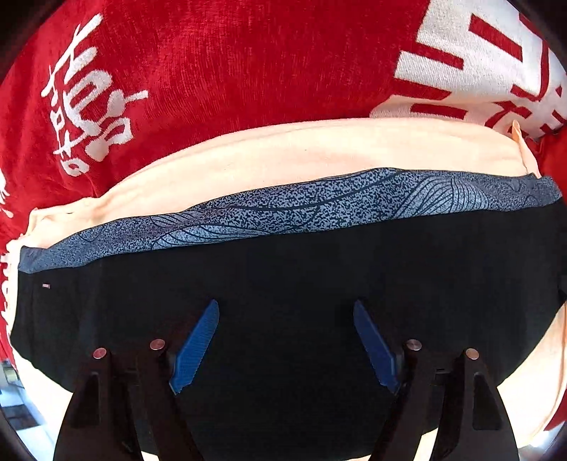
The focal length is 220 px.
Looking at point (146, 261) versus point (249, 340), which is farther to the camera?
point (146, 261)

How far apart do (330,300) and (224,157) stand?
14.6cm

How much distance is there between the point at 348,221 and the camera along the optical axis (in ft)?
0.473

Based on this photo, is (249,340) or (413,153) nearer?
(249,340)

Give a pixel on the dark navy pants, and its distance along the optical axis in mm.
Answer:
[283, 269], 139 mm

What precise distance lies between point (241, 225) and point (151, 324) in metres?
0.107

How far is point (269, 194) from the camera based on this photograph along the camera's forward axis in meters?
0.148

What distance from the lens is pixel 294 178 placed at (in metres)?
0.172

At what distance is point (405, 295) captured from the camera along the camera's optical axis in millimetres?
127

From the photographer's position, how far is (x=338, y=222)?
144 millimetres

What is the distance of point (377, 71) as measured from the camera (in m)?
0.120

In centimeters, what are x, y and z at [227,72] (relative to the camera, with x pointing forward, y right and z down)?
(11.9, -4.2, -12.2)

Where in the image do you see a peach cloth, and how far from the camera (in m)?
[269, 149], 0.177 m

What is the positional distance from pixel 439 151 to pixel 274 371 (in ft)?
0.779

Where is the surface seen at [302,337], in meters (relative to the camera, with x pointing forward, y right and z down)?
(0.126, 0.010, 0.059)

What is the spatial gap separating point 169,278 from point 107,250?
9.2cm

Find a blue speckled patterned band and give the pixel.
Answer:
(319, 202)

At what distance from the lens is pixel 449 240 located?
0.133m

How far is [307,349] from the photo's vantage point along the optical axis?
123mm
